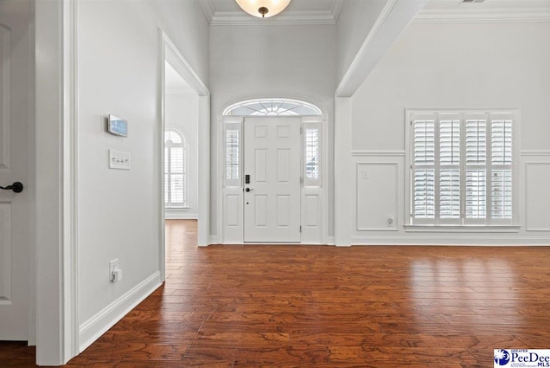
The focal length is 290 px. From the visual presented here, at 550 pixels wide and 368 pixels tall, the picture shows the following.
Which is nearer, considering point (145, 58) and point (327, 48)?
point (145, 58)

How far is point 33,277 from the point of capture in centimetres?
174

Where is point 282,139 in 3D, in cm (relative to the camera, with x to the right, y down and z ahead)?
(12, -73, 478)

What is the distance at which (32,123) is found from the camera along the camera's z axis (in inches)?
68.3

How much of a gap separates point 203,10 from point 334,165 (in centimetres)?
312

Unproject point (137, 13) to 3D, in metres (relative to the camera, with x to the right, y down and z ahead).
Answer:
(-1.15, -1.44, 2.42)

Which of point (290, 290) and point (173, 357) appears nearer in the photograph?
point (173, 357)

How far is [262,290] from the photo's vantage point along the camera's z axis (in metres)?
2.68

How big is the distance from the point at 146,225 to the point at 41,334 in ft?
3.63

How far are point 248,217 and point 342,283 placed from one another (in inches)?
88.9

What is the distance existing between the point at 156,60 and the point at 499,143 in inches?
206

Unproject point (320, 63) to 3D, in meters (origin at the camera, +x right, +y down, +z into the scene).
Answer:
(0.74, -1.96, 4.69)

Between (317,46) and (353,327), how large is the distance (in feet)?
13.9

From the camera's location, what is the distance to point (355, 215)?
480cm

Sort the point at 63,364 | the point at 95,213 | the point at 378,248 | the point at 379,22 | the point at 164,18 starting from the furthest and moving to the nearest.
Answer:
the point at 378,248
the point at 164,18
the point at 379,22
the point at 95,213
the point at 63,364

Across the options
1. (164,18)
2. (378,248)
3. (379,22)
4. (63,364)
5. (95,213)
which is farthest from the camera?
(378,248)

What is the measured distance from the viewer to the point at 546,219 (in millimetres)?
4699

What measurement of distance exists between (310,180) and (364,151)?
3.33 feet

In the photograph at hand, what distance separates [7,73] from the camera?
1755 mm

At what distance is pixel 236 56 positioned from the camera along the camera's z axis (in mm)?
4754

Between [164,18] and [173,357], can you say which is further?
[164,18]

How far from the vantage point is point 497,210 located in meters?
4.72

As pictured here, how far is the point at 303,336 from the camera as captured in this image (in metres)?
1.87
